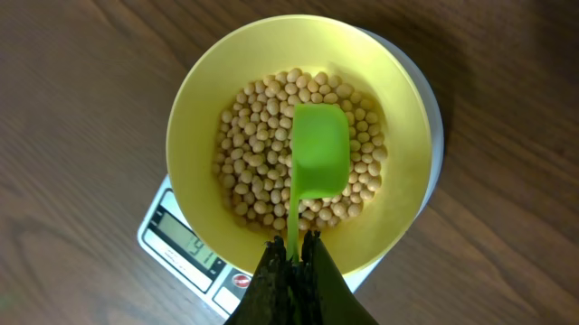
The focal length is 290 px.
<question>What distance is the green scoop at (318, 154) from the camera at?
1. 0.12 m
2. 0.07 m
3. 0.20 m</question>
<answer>1</answer>
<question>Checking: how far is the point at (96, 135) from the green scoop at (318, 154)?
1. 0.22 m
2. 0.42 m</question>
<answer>1</answer>
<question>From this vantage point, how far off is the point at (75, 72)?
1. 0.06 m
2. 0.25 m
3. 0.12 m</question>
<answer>2</answer>
